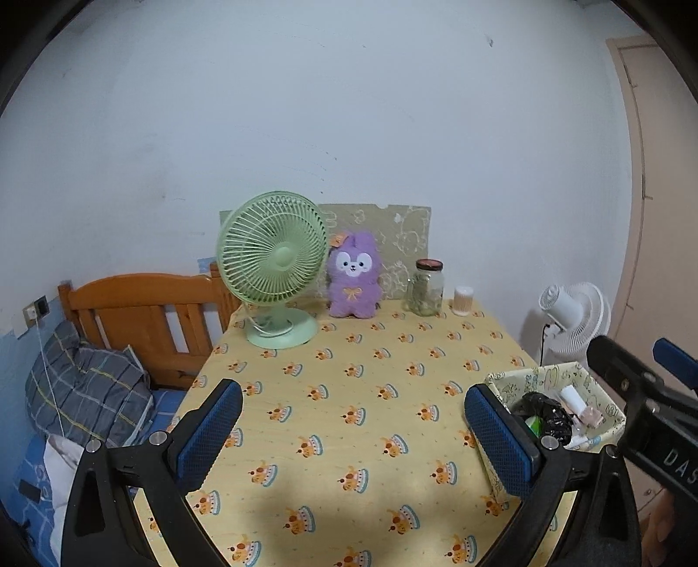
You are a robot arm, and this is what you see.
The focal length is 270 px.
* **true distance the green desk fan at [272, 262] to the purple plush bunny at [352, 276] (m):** 0.26
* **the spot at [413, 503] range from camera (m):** 0.25
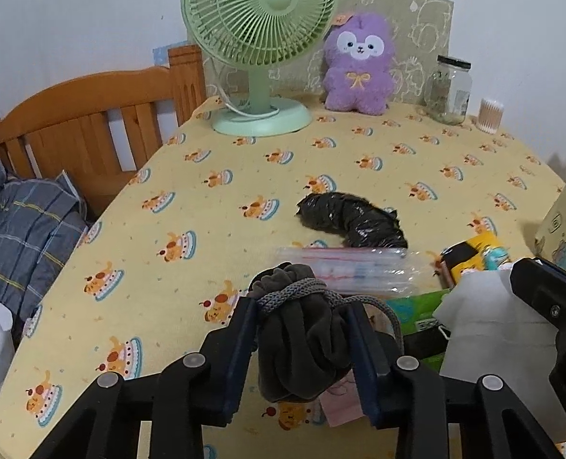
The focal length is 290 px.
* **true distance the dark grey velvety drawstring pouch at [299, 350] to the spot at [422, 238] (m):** 0.19
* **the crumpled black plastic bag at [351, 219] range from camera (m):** 0.22
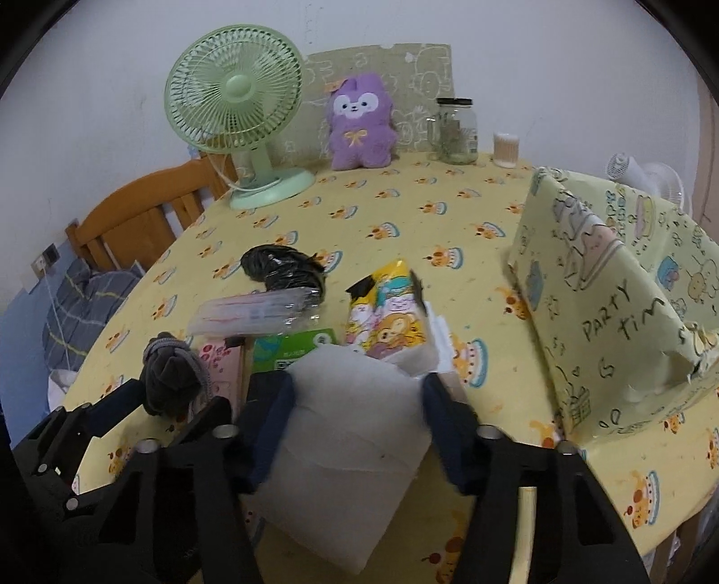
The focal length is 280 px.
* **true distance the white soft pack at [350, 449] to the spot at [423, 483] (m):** 0.05
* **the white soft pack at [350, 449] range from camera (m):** 0.10
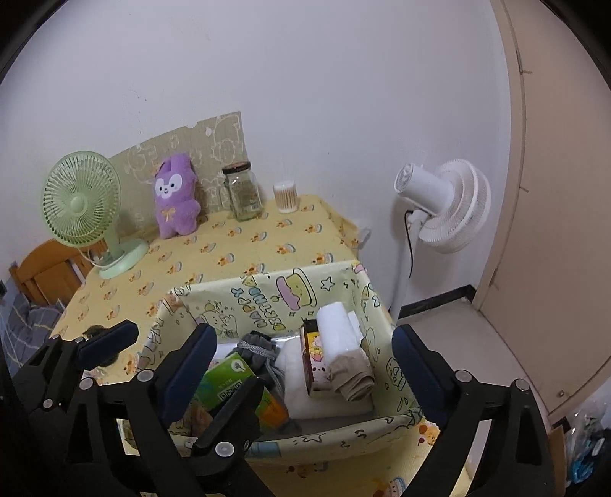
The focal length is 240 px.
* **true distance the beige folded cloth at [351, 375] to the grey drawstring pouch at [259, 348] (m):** 0.10
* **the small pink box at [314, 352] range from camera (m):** 0.18
